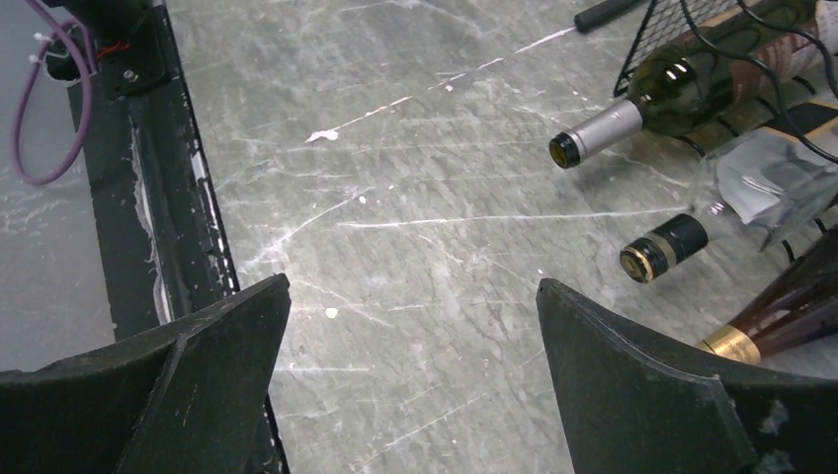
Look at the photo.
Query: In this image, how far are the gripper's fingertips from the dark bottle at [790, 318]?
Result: around 28.7cm
